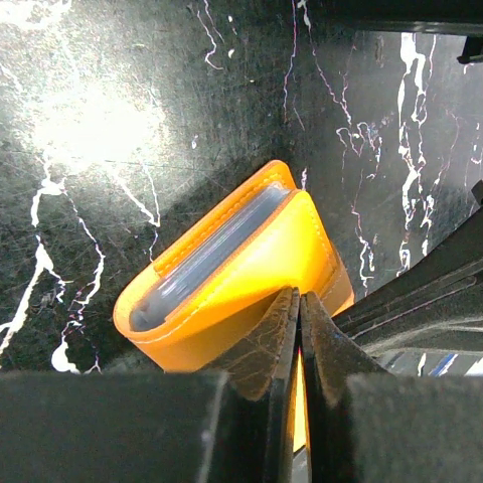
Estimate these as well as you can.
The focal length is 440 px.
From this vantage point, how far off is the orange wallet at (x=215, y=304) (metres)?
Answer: About 0.122 meters.
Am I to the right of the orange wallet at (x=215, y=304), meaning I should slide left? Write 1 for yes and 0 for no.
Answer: 1
